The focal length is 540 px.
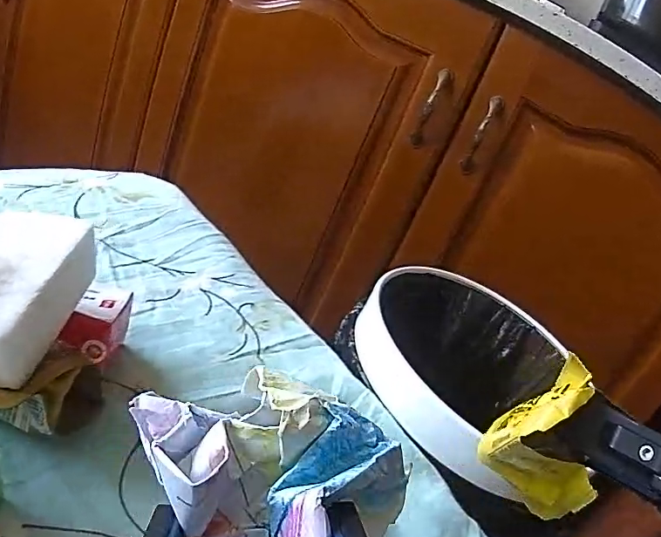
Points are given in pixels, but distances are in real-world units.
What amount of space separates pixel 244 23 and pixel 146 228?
467 mm

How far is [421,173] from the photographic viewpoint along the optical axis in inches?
26.91

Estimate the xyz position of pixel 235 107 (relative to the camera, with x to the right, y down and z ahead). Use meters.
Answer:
(-0.128, -0.235, 0.746)

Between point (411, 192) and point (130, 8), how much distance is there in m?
0.518

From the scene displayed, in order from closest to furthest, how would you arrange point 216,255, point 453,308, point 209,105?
point 216,255, point 453,308, point 209,105

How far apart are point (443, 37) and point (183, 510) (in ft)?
2.105

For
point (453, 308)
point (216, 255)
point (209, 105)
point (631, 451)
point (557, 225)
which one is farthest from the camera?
point (209, 105)

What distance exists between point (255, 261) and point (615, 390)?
1.848 feet

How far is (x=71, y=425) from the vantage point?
0.202 m

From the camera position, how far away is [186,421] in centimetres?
10.1

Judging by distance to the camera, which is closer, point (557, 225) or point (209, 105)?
point (557, 225)

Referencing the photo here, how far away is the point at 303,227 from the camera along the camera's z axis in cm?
77.2

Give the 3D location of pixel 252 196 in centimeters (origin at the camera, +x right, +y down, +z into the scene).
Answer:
(-11.2, -10.8, 78.7)

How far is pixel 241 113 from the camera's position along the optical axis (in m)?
0.748

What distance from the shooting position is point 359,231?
0.742 metres

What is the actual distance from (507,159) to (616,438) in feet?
1.724

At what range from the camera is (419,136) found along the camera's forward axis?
0.665 meters

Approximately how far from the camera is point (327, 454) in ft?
0.346

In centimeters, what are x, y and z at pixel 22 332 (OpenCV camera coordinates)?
(-10.0, 1.8, 15.5)

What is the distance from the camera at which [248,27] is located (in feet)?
2.287

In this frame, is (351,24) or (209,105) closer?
(351,24)

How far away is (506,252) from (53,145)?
791mm

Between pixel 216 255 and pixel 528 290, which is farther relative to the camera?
pixel 528 290
